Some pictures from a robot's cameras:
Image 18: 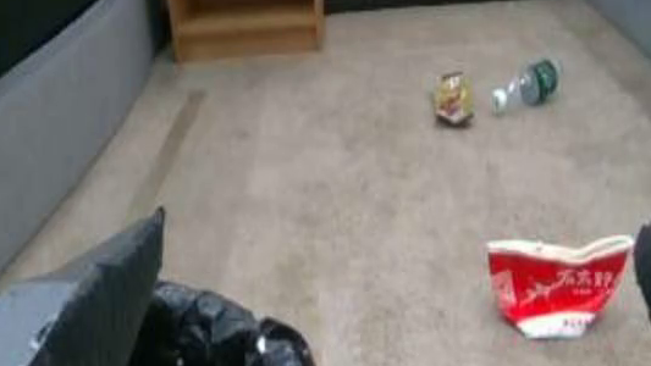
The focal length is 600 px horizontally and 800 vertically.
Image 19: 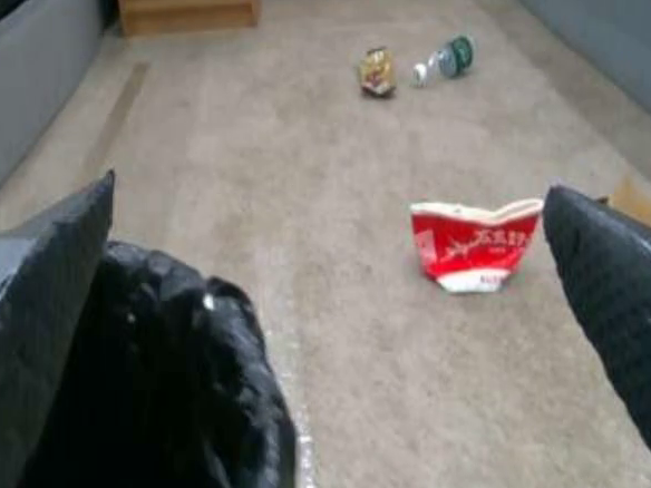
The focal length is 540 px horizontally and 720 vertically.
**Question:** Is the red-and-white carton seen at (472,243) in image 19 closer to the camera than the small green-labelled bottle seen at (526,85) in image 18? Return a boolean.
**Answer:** True

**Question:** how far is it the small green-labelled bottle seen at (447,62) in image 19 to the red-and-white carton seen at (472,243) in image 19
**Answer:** 0.60 m

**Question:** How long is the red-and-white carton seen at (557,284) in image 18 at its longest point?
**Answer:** 0.15 m

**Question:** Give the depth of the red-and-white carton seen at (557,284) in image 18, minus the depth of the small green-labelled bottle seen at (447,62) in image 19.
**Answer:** -0.51 m

